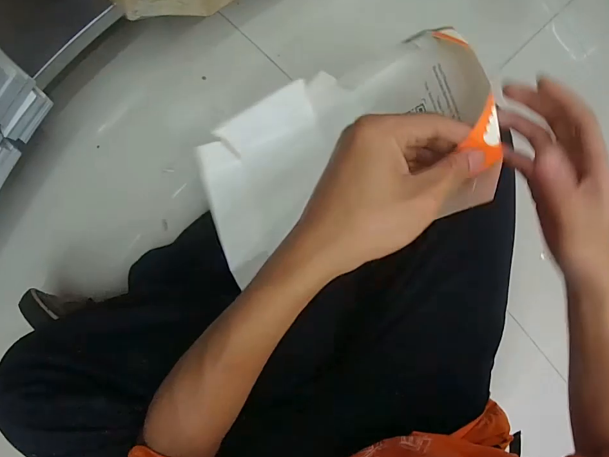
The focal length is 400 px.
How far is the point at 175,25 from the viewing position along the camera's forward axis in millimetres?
507

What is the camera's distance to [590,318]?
0.239 metres

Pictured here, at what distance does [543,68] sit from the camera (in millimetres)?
890

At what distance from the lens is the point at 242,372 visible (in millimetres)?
259

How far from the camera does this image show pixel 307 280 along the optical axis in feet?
0.728

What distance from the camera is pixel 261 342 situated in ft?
0.817

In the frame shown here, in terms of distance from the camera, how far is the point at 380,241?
0.217 metres

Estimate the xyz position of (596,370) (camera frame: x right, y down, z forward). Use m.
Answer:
(0.233, 0.113, 0.239)

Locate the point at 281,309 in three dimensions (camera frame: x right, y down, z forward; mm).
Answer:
(-14, 48, 232)

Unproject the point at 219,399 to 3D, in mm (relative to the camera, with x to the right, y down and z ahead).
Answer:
(-64, 117, 255)

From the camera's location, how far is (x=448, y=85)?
0.271 metres

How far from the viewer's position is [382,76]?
31.7 centimetres
